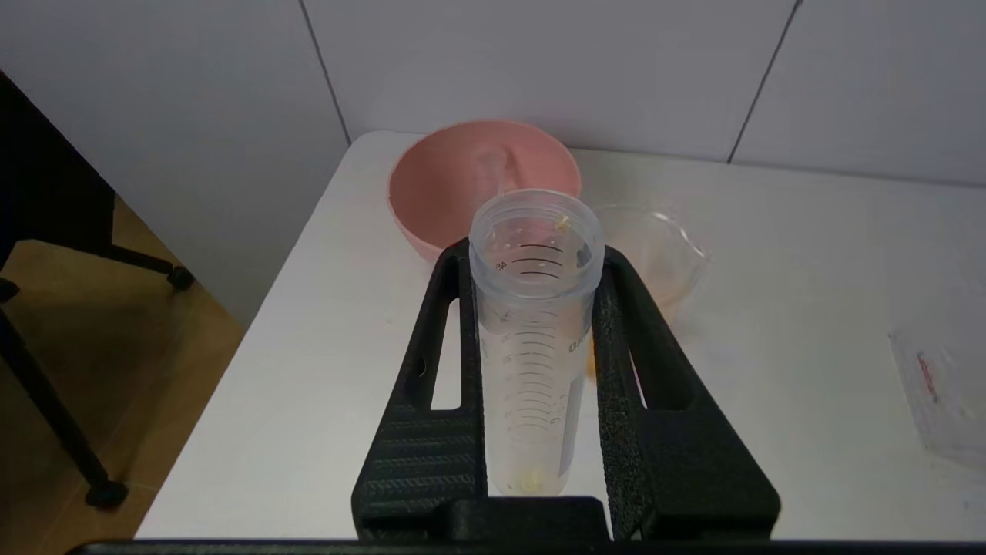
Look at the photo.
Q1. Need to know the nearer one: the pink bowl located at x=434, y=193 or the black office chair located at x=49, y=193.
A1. The pink bowl

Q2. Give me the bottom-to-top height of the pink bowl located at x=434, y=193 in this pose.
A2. 74 millimeters

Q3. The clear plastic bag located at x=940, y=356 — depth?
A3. 356 millimeters

